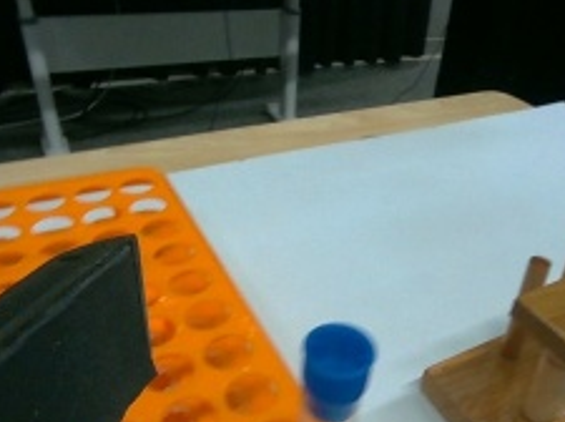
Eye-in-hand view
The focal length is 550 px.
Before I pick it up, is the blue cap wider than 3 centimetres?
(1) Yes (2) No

(2) No

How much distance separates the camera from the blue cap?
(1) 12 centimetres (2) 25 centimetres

(1) 12 centimetres

